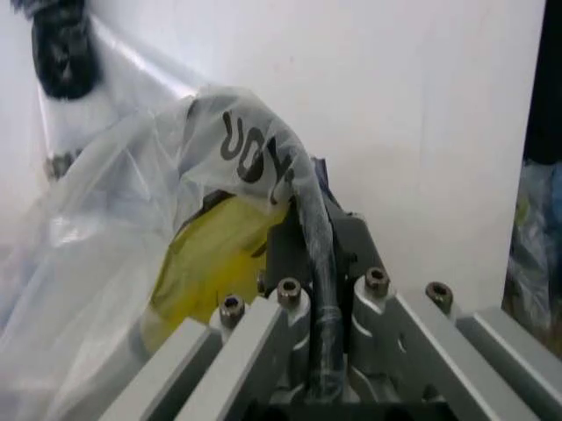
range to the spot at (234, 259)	12.8 cm
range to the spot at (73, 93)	31.6 cm
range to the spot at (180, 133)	14.6 cm
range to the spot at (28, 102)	35.7 cm
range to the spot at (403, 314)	7.4 cm
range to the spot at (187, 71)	33.0 cm
